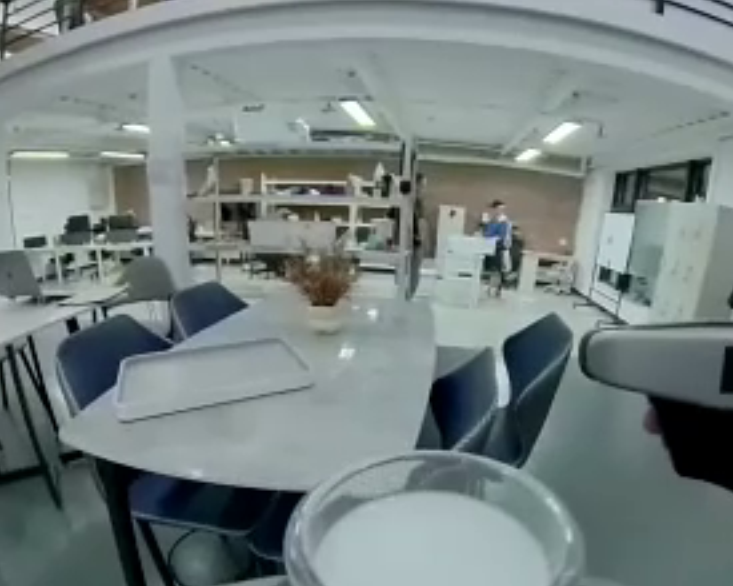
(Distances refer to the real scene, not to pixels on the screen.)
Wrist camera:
1. What is the direct line distance between pixel column 537, row 73 and pixel column 115, row 91?
4.69 m
2. Which one is closer up, pixel column 537, row 73 or pixel column 430, row 315?
pixel column 430, row 315
3. How far from the camera would you say pixel column 454, row 121 is?
5.40 m
4. How far back from the lens is pixel column 342, row 281?
1.12 m
